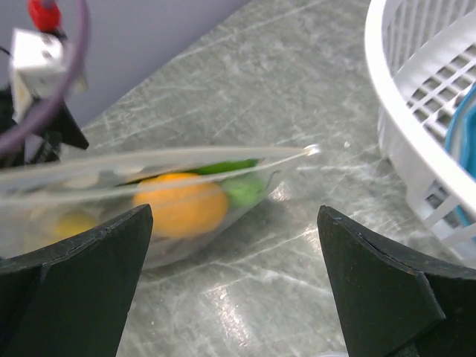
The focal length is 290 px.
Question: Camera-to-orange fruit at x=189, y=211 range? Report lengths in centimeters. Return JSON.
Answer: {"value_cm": 26.9}

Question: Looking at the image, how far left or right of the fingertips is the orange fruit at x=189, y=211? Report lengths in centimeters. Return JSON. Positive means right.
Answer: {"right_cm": -4.5}

